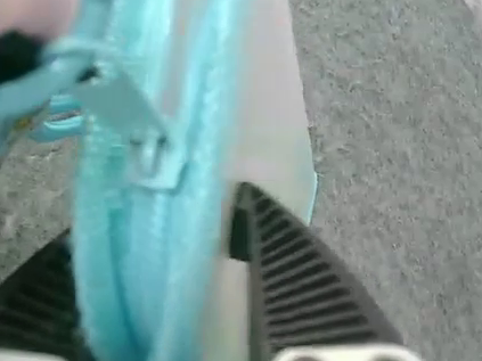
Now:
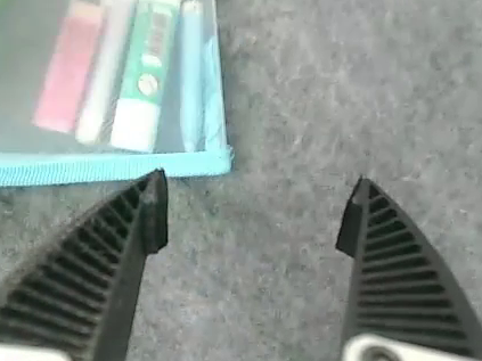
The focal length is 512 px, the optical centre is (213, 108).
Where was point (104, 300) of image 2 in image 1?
on the gripper
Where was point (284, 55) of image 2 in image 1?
hidden
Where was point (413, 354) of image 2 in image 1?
on the gripper
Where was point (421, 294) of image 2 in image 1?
on the gripper
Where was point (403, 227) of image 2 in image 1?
on the gripper
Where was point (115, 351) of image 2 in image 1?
on the gripper
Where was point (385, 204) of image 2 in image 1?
on the gripper
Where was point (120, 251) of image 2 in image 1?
on the gripper
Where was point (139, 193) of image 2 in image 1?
on the gripper
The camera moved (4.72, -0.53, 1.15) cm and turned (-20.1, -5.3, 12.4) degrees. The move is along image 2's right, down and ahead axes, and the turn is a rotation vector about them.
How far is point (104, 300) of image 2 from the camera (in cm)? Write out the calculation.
Same point in image 1: it moves with the camera, so can't triangulate
Depth by eye ≈ 8.9 cm
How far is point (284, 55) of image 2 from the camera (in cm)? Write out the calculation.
Same point in image 1: hidden, so can't triangulate
Depth by eye ≈ 26.5 cm
